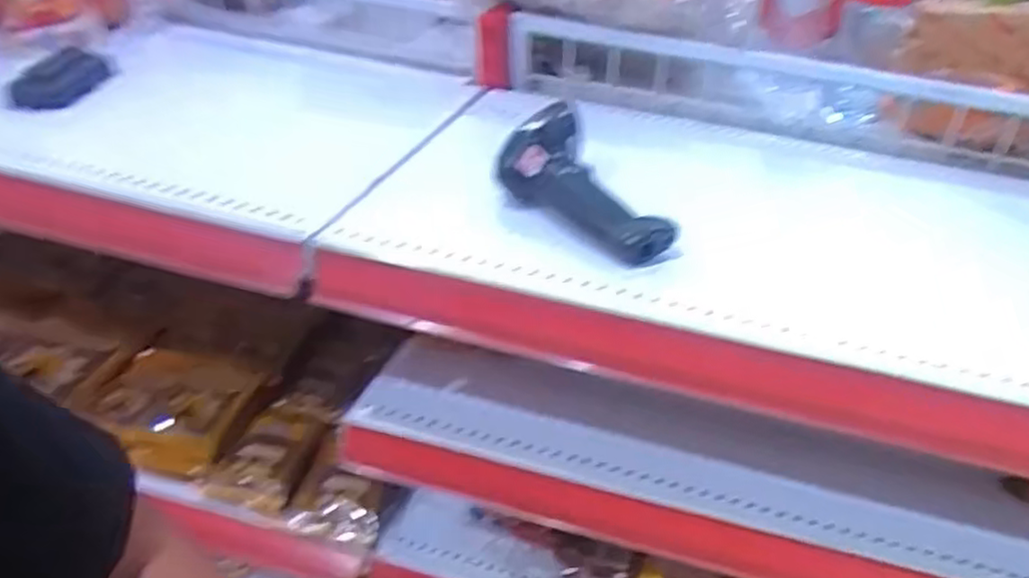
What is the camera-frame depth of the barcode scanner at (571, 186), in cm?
54.1
